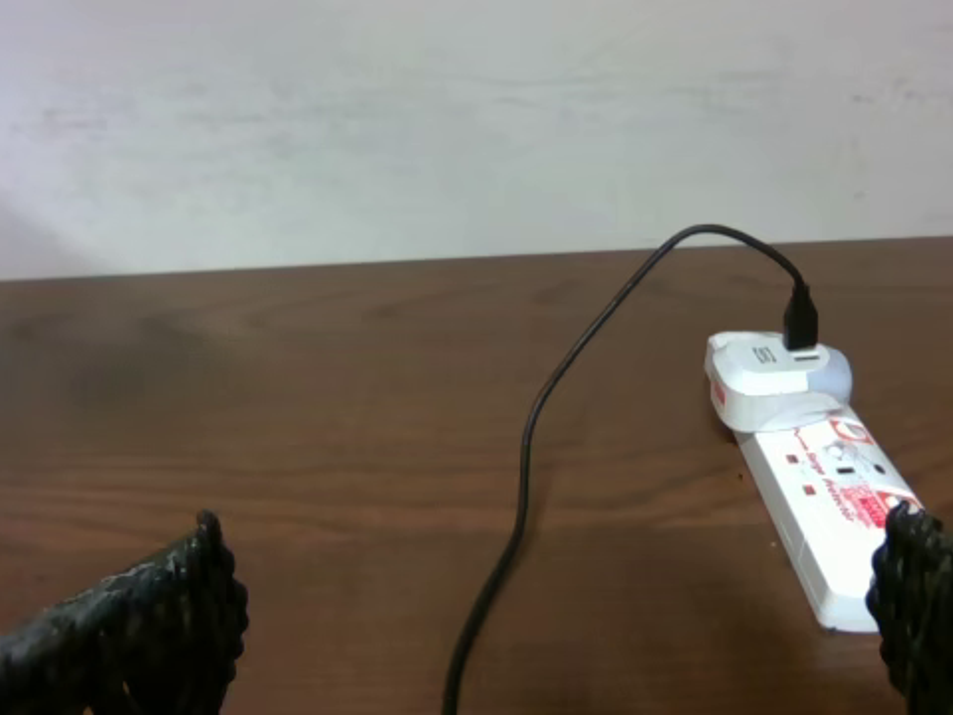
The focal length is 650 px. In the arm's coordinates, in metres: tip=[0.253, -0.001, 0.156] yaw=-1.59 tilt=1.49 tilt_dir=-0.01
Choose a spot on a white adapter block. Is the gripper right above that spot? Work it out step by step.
White adapter block: pixel (832, 485)
Spot straight below the gripper: below the image
Error right in the image ≈ 0.123 m
Error up in the image ≈ 0.165 m
Image right, in the arm's axes = (cos(yaw), sin(yaw)) = (cos(-1.59), sin(-1.59)) = (-0.019, -1.000)
Image up, in the arm's axes = (-sin(yaw), cos(yaw)) = (1.000, -0.019)
Move = error right × image right + error up × image up = 0.123 × (-0.019, -1.000) + 0.165 × (1.000, -0.019) = (0.163, -0.126) m
Goal = tip + move = (0.253, -0.001) + (0.163, -0.126) = (0.416, -0.127) m
Length of the move = √(0.163² + (-0.126)²) = 0.206 m
Lined up (within 0.02 m)? 0.206 ≥ 0.02, so no
